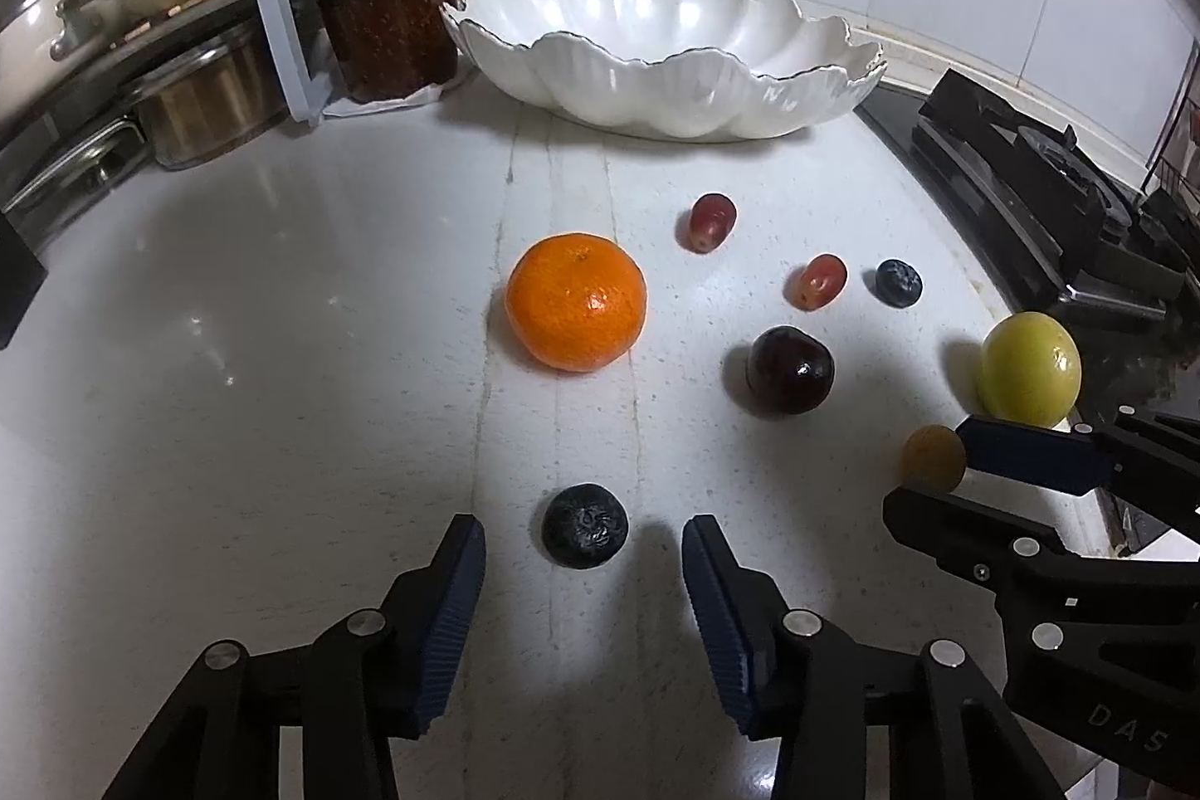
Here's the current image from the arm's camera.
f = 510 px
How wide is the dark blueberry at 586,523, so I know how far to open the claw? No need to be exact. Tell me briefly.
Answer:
Something like 2 cm.
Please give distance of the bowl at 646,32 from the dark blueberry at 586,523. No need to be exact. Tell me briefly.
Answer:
Around 41 cm, point to point.
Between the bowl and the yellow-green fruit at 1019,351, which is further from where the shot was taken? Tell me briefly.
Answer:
The bowl is further away.
